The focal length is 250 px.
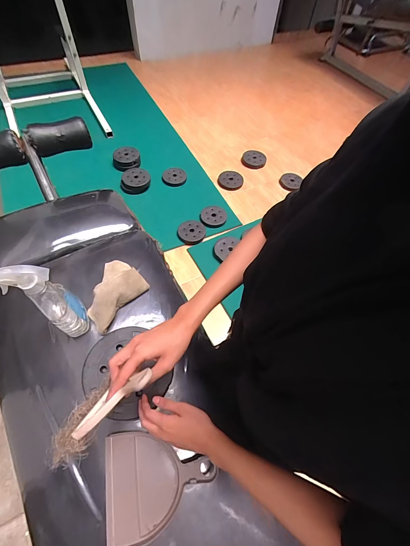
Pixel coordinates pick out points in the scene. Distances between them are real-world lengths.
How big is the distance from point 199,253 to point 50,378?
1075mm

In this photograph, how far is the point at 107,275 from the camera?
1.870 ft

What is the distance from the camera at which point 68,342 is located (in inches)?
21.84

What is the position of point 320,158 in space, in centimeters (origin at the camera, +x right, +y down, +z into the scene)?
(86.9, -86.4, 189.4)

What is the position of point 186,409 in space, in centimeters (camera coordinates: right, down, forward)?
(-2.9, 21.9, 40.4)

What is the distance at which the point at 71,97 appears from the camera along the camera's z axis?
2.131 meters

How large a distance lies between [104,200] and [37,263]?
0.316m

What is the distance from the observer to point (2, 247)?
68.6 centimetres

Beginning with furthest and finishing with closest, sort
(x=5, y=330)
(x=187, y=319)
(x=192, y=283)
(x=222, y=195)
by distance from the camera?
(x=222, y=195) → (x=192, y=283) → (x=5, y=330) → (x=187, y=319)

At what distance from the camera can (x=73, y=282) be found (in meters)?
0.635

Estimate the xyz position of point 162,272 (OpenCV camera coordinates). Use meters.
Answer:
(-0.115, -0.001, 0.678)

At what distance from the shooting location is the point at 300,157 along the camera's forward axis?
6.195 ft

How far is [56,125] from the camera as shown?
102.5cm

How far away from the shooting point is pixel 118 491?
17.38 inches

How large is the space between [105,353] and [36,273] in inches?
8.26

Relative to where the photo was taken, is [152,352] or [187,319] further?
[187,319]

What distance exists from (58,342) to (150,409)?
0.277 m

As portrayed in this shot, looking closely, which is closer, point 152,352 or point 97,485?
point 152,352

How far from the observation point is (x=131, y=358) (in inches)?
13.29

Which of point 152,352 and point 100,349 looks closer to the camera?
point 152,352

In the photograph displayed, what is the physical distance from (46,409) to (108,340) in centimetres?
17.2

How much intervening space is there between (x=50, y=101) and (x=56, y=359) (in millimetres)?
2468

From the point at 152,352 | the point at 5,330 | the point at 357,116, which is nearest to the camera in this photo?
the point at 152,352
